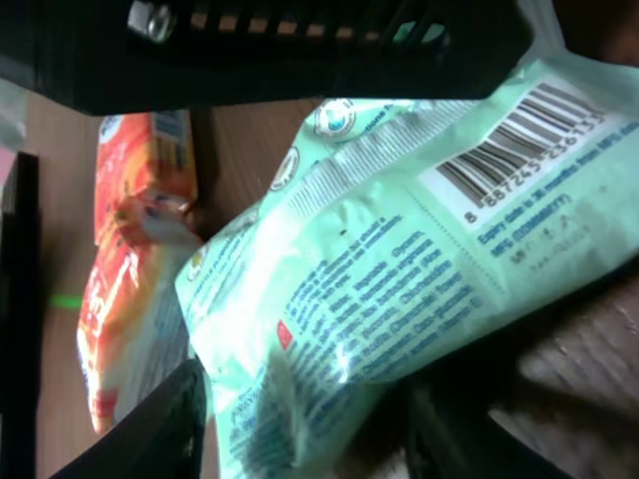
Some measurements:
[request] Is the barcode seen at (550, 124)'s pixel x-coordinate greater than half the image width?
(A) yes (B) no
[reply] A
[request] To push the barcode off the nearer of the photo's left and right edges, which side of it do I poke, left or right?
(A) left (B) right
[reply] A
